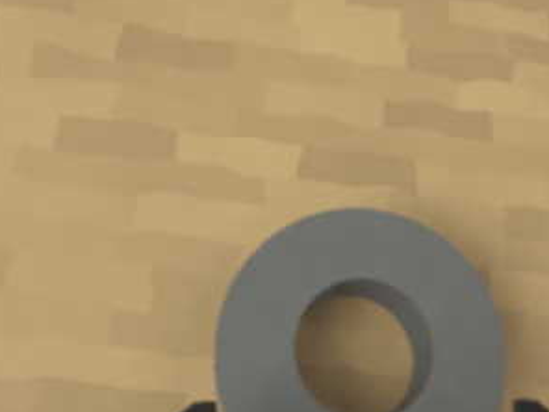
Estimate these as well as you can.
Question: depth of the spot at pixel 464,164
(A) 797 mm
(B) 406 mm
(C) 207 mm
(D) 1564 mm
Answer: C

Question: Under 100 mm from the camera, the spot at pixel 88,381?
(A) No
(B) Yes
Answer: A

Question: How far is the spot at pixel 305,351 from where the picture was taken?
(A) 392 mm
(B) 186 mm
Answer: B

